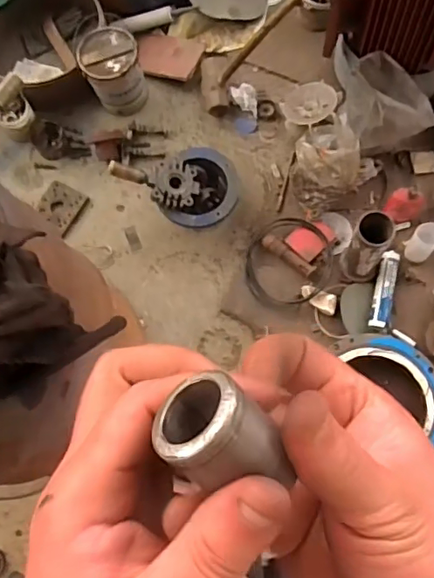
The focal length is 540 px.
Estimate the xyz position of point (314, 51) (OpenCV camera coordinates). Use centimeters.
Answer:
(33.0, -80.0, 181.3)

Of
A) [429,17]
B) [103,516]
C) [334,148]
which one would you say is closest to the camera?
[103,516]

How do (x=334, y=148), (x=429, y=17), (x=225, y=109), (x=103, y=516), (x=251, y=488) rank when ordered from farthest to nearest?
(x=225, y=109)
(x=334, y=148)
(x=429, y=17)
(x=103, y=516)
(x=251, y=488)

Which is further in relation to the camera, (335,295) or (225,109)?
(225,109)

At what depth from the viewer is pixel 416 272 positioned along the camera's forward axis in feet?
5.12

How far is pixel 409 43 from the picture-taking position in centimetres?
145.6

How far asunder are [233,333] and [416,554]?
4.578 ft

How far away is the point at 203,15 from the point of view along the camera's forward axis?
1.82 m

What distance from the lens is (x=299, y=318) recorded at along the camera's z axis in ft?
5.06

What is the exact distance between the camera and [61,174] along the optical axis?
176.6 centimetres

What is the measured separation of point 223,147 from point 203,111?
143 mm

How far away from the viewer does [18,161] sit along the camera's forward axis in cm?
177.0

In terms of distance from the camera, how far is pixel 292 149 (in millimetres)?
1717

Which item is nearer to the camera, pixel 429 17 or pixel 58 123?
pixel 429 17

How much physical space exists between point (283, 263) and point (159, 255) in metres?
0.38

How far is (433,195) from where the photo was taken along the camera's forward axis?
1667mm

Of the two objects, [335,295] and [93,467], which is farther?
[335,295]

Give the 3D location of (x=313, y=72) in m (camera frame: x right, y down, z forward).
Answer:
(0.326, -0.727, 1.808)

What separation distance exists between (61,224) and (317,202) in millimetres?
787

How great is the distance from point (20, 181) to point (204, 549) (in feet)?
5.92

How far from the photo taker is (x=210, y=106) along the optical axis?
174.4 cm

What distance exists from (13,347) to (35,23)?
5.383 ft

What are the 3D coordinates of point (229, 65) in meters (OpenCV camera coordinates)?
(0.039, -0.711, 1.708)
